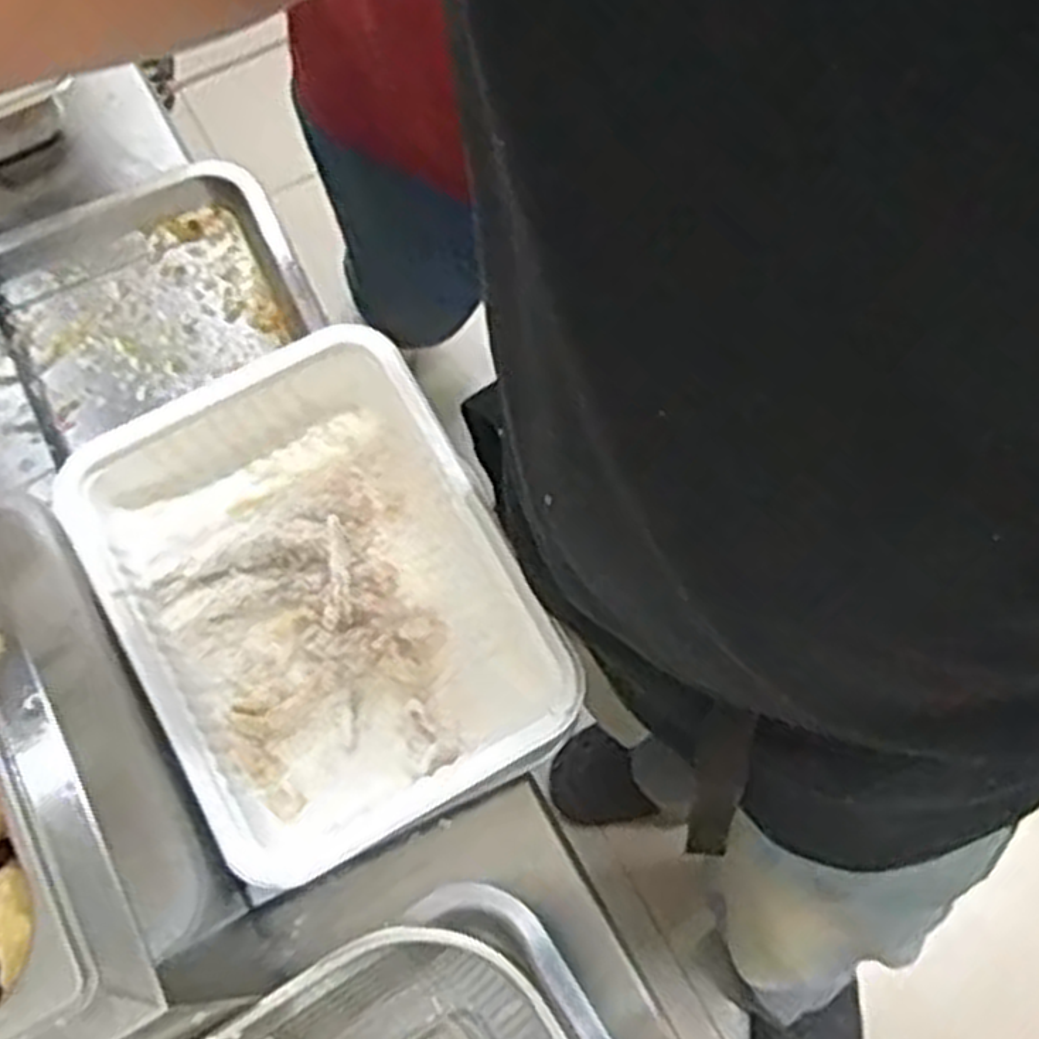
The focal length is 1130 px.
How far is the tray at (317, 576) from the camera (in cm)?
60.1
